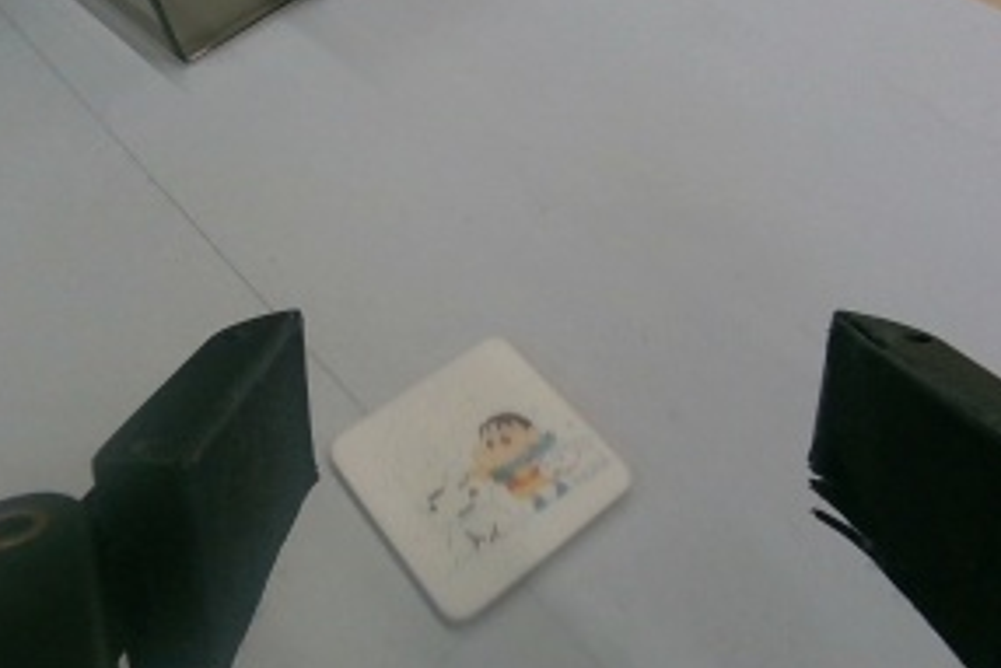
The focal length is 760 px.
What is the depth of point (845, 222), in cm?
24.2
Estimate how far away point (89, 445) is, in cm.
20.4
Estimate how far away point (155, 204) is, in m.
0.252
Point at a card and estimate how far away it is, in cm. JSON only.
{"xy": [477, 470], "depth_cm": 19.1}
